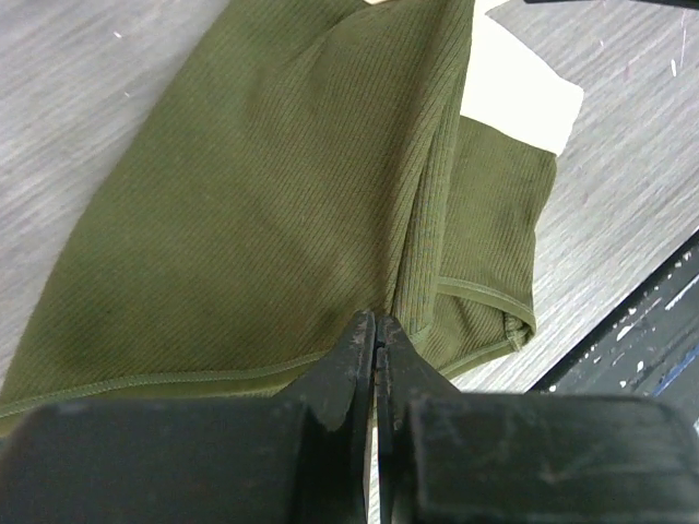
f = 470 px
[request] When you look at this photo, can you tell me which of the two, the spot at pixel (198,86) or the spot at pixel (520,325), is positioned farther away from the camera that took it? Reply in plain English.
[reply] The more distant is the spot at pixel (520,325).
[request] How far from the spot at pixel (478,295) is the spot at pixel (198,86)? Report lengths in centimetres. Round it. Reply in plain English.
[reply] Around 15 centimetres.
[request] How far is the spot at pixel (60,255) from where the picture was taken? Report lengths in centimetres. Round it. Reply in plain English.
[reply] Around 18 centimetres.
